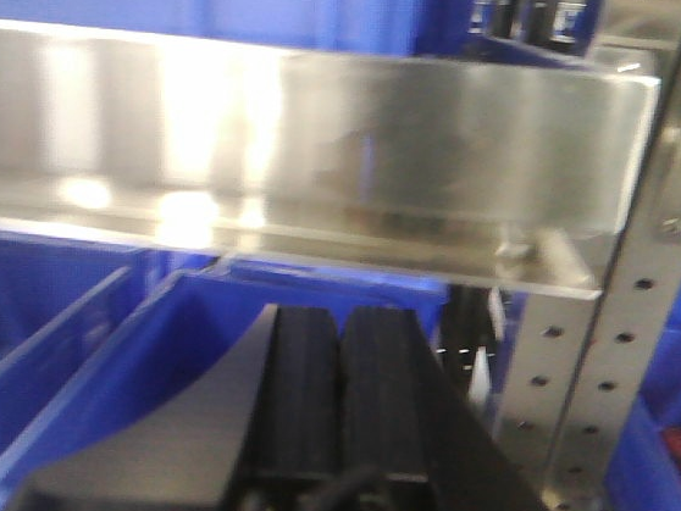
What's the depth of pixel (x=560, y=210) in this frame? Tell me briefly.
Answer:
Depth: 11.2 in.
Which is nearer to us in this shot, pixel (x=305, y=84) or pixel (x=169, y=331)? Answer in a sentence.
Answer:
Pixel (x=305, y=84) is closest.
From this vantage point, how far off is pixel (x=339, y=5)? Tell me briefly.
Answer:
Maybe 11.5 in.
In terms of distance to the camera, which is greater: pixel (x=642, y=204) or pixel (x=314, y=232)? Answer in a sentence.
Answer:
Pixel (x=642, y=204) sits farther back.
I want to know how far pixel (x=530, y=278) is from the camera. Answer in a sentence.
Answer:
I'd say 12.4 in.
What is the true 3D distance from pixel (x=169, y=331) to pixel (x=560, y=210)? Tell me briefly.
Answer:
Best guess: 28.1 in.
